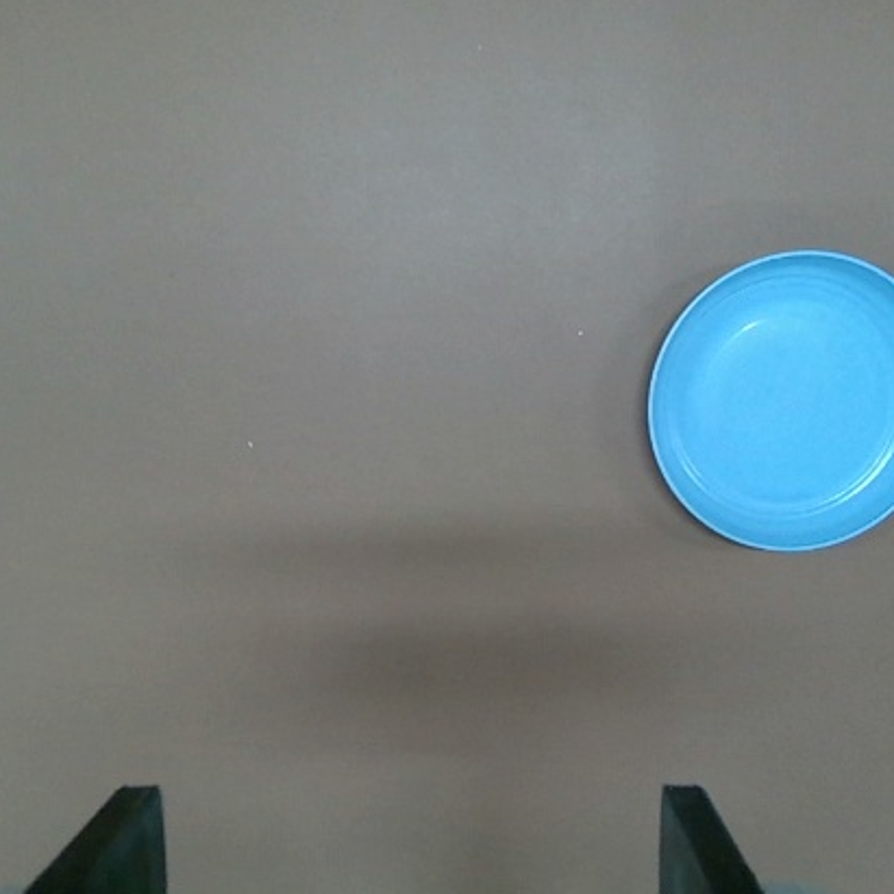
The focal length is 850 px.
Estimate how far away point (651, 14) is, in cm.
53.0
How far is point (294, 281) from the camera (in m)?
0.563
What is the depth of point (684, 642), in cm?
60.4
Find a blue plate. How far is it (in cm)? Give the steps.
Pixel: (801, 373)
Edge pixels: (798, 253), (798, 549)
Size in pixels = 549 − 253 = 296 px
Real size ≈ 19.5 cm
Distance = focal length × real size / size in pixels = 850 × 19.5 / 296 = 56.0 cm
